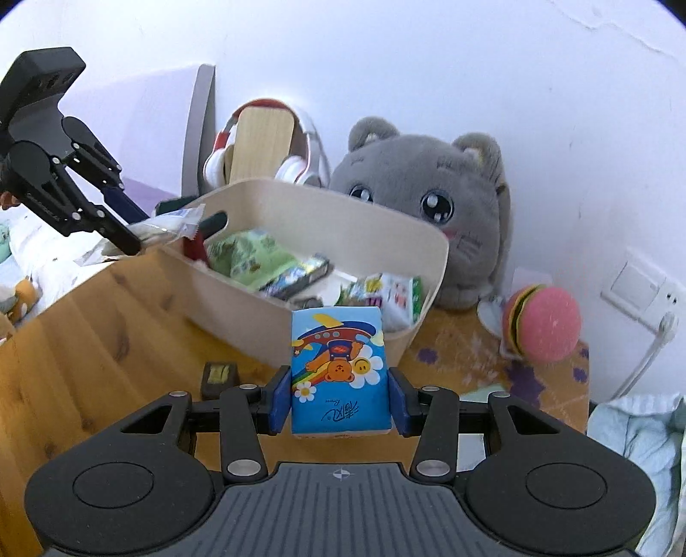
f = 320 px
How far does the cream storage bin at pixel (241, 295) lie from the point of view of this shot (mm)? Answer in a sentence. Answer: The cream storage bin at pixel (241, 295) appears at a camera distance of 252 mm.
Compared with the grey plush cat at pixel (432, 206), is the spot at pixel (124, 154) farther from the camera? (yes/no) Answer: yes
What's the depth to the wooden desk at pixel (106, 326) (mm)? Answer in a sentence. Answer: Along the camera's viewing axis, the wooden desk at pixel (106, 326) is 334 mm out.
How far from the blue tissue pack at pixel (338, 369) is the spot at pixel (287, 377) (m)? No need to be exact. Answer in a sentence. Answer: The 3D distance between the spot at pixel (287, 377) and the blue tissue pack at pixel (338, 369) comes to 0.02 m.
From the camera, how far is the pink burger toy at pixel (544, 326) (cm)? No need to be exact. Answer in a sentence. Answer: From where the picture was taken, the pink burger toy at pixel (544, 326) is about 30 cm away.
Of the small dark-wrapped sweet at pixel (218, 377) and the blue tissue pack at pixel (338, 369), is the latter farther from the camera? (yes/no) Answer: no
